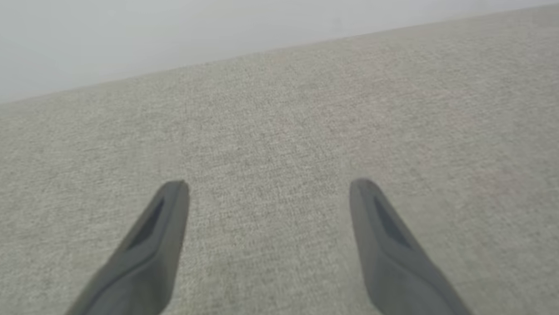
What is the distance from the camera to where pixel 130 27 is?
467 millimetres

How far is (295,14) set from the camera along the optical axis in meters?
0.496

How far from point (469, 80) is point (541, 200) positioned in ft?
0.333

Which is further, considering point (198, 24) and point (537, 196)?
point (198, 24)

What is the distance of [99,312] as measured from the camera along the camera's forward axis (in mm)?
72

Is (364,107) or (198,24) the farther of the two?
(198,24)

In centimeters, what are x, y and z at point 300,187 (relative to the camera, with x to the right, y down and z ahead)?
(0.9, 1.3, 16.9)

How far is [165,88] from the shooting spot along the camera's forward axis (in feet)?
0.925

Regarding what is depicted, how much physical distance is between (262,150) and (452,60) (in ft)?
0.474

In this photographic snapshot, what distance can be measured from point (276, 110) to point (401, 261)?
0.159 metres

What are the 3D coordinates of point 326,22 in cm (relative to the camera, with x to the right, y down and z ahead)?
(5.9, -17.0, 51.0)

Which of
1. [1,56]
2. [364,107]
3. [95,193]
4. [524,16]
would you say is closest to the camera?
[95,193]

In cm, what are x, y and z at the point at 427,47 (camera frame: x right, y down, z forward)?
(10.4, -7.8, 28.3)

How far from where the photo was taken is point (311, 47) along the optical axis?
30.6 centimetres

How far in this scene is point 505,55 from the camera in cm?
25.1

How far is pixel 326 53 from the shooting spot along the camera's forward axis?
0.292m

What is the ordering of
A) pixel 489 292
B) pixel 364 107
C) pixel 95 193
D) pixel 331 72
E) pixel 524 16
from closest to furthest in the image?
pixel 489 292 < pixel 95 193 < pixel 364 107 < pixel 331 72 < pixel 524 16

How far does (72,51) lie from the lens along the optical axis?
467mm

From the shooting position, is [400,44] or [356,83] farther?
[400,44]

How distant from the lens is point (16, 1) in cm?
42.9

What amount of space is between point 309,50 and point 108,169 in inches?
6.71

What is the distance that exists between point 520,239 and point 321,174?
0.077 m

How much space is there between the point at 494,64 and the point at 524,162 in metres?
0.101
